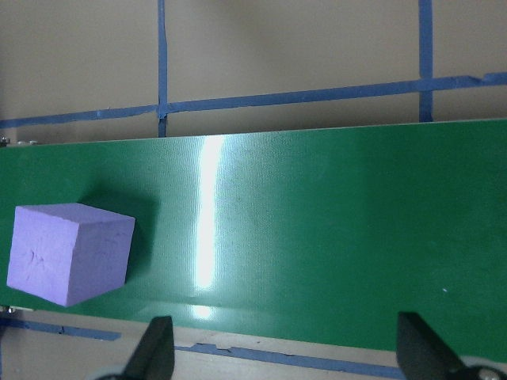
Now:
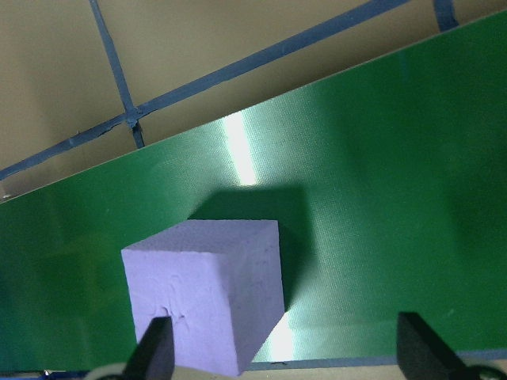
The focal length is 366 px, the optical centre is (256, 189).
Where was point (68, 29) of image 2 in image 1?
[131, 23]
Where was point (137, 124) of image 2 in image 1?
[165, 117]
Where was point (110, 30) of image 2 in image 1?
[168, 37]
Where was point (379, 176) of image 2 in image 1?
[354, 206]
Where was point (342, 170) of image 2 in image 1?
[329, 195]
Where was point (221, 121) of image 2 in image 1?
[249, 134]
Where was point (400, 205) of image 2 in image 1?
[363, 231]
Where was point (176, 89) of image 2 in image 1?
[208, 99]
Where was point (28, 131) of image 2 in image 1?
[60, 93]
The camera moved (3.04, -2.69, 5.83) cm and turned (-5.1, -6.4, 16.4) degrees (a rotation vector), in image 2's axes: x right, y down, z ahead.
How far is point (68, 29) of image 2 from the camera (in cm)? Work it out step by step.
Same point in image 1: (131, 23)
Lens distortion: small
With the camera's turn undone = (131, 23) rotated by (5.1, 6.4, -16.4) degrees = (125, 27)
Shift in x = 125 - 68 = 57 px
Pixels from centre = 125 - 256 = -131 px
Depth = (focal length * move right - pixels from centre * move ahead) / shift = (366 * 3.04 - (-131) * 5.83) / 57 = (1112.64 - (-763.73)) / 57 = 1876.37 / 57 = 32.9 cm
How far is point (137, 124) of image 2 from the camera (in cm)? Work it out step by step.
Same point in image 1: (165, 117)
Lens distortion: small
With the camera's turn undone = (165, 117) rotated by (5.1, 6.4, -16.4) degrees = (185, 108)
Shift in x = 185 - 137 = 48 px
Pixels from centre = 185 - 256 = -71 px
Depth = (focal length * move right - pixels from centre * move ahead) / shift = (366 * 3.04 - (-71) * 5.83) / 48 = (1112.64 - (-413.93)) / 48 = 1526.57 / 48 = 31.8 cm
